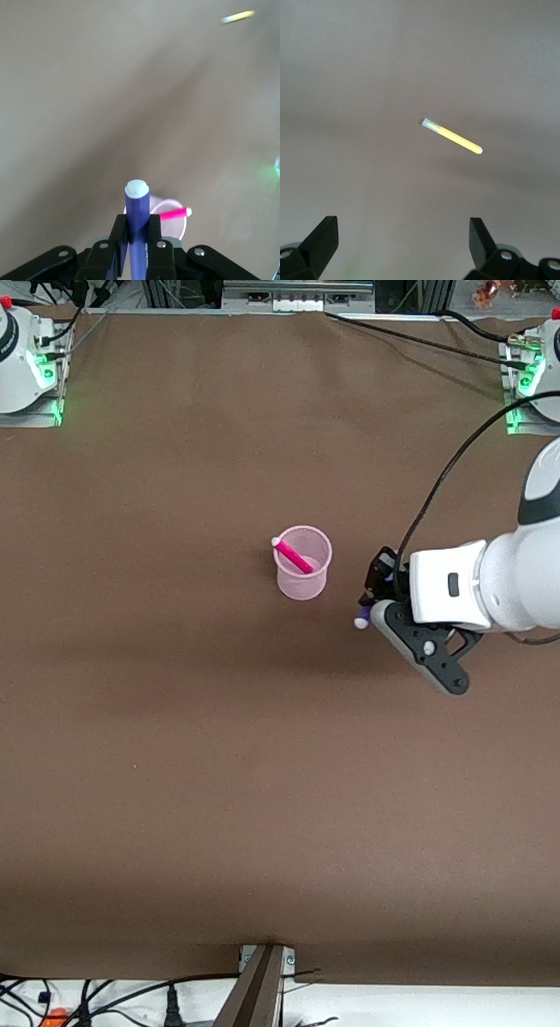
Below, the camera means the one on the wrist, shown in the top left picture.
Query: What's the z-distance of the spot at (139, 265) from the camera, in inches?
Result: roughly 6.4 in
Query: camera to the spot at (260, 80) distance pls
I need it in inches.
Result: roughly 28.9 in
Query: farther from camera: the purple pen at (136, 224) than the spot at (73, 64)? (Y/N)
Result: N
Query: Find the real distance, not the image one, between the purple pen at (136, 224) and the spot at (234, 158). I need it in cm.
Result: roughly 57.2 cm
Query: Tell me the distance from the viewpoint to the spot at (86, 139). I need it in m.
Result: roughly 0.433 m
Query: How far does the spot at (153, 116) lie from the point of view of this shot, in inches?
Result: roughly 20.1 in
